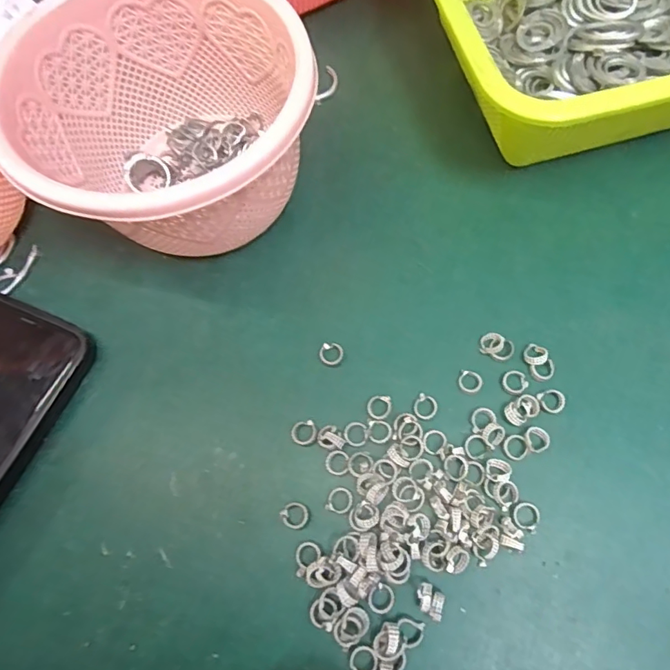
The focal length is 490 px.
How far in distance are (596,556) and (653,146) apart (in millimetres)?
250

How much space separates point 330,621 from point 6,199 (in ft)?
0.922

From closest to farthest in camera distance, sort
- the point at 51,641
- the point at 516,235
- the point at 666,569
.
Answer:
the point at 666,569 < the point at 51,641 < the point at 516,235

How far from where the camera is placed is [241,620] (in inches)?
9.10

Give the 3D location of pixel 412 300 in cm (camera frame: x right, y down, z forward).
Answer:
(4.6, -2.0, 28.1)

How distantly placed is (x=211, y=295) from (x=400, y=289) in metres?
0.110

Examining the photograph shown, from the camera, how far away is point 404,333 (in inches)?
10.81

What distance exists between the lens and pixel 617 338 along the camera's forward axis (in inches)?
9.93

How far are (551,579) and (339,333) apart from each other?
16.2cm

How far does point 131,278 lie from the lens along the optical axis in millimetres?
306

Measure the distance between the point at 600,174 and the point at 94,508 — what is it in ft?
1.120

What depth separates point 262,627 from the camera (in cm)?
22.8

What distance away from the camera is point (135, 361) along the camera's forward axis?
28.7 cm

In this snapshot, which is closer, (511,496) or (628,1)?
(511,496)

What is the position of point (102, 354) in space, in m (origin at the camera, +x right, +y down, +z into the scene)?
(-0.126, 0.012, 0.291)

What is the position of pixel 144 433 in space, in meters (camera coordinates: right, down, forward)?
(-0.098, 0.052, 0.271)

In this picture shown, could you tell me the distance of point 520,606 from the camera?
21.6 cm

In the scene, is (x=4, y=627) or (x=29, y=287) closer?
(x=4, y=627)

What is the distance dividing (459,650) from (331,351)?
15.5cm

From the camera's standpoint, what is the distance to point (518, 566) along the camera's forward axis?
8.73 inches

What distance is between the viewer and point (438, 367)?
0.862ft

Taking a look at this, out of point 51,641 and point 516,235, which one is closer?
point 51,641

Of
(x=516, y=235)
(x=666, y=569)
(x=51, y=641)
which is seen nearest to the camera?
(x=666, y=569)
